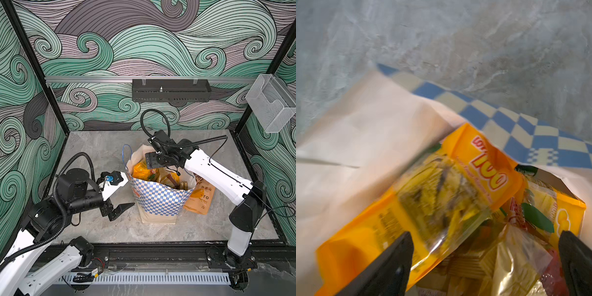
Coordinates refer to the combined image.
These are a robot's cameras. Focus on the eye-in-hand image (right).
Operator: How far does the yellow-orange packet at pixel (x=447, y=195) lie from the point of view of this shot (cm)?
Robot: 12.5 cm.
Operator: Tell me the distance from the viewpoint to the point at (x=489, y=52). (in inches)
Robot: 12.9 in.
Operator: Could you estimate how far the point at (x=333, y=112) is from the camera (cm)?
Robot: 9.1 cm.
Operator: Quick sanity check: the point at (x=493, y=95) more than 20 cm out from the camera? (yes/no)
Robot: Yes.
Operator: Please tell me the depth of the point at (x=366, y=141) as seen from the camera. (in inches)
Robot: 4.5 in.
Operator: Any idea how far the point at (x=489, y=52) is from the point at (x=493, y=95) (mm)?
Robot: 87 mm.
